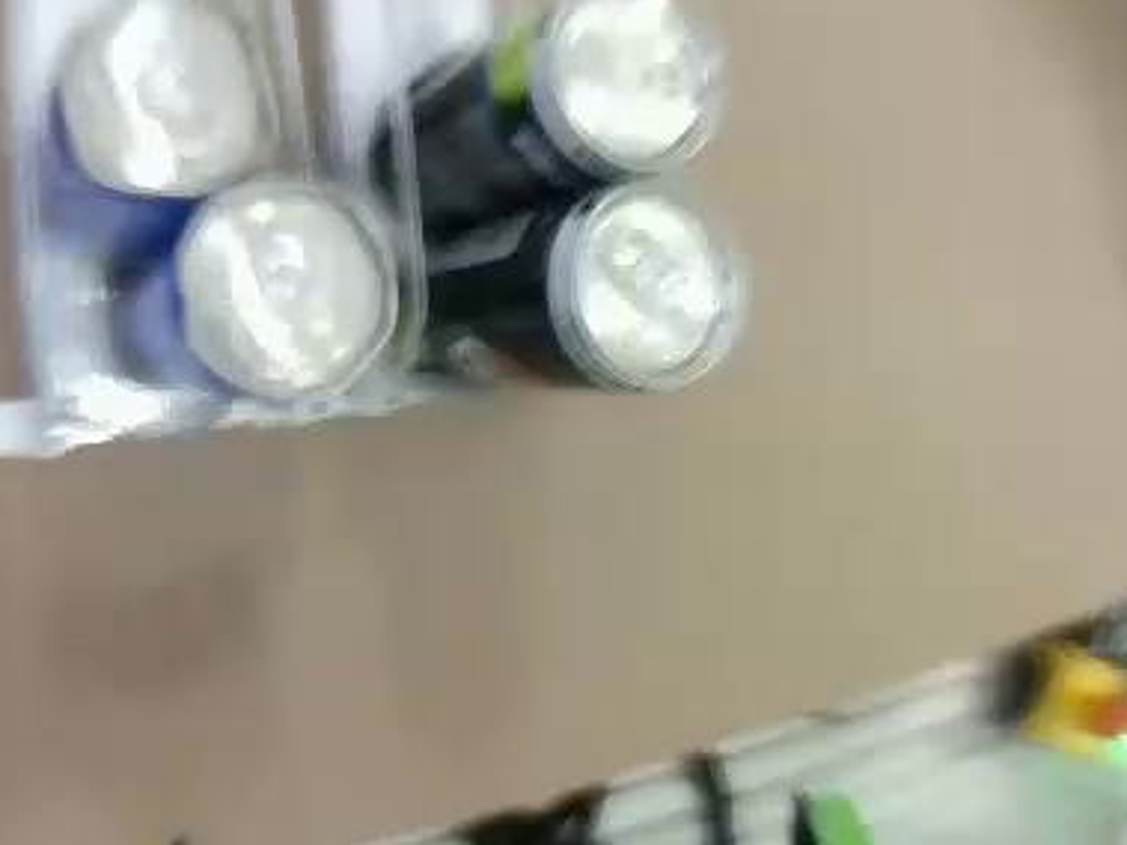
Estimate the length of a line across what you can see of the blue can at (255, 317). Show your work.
Actual size ≈ 4.9 cm
Edge pixels: (255, 180), (255, 397)
Apparent size = 397 - 180 = 217 px
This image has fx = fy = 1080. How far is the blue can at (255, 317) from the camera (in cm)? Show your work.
Distance from the camera = focal length · actual size / apparent size = 1080 · 4.9 / 217 = 24.4 cm
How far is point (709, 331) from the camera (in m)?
0.284
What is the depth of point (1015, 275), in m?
0.545
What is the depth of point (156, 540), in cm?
37.2
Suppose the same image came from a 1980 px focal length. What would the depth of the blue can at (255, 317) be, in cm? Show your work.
Distance from the camera = focal length · actual size / apparent size = 1980 · 4.9 / 217 = 44.7 cm
